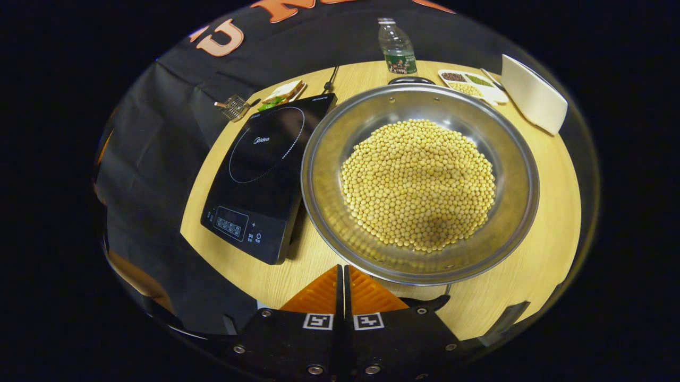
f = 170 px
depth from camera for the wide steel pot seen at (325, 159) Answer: 214 millimetres.
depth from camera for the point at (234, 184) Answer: 274 millimetres.
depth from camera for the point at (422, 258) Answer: 152 millimetres.
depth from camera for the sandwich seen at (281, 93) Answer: 380 millimetres.
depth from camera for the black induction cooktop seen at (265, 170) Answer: 254 millimetres.
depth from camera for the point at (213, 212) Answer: 273 millimetres.
